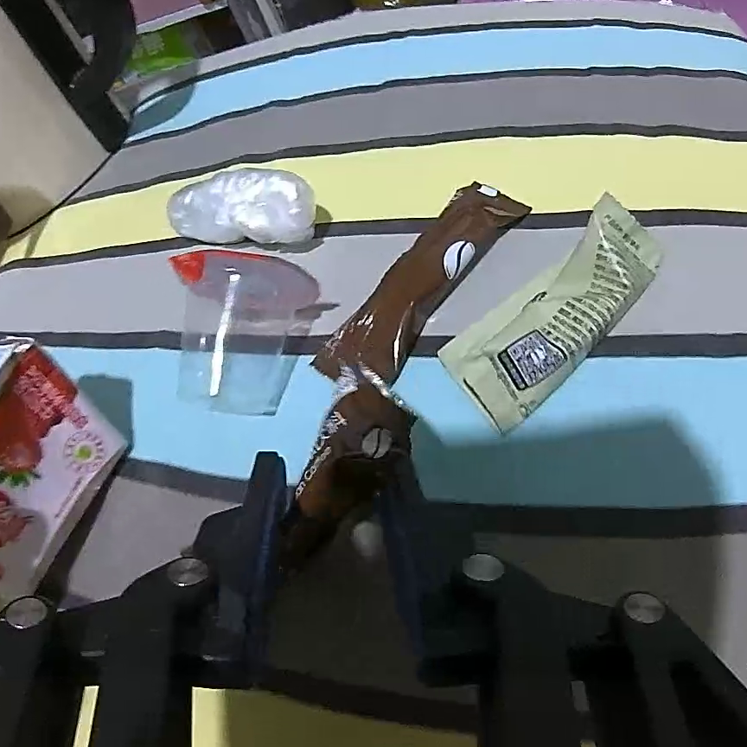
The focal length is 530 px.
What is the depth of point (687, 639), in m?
0.056
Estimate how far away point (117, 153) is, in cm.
31.9
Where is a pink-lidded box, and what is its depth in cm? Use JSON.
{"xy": [21, 444], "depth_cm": 14.0}
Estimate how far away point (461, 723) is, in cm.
9.8
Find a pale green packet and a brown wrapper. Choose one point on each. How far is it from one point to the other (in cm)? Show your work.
Pale green packet: at (530, 343), depth ≈ 13.3 cm
Brown wrapper: at (353, 441), depth ≈ 12.3 cm
Offset across the image ≈ 5.2 cm
Depth offset = 13.3 - 12.3 = 1.0 cm
Total distance = √(offset across the image² + depth offset²) = √(5.2² + 1.0²) = 5.3 cm
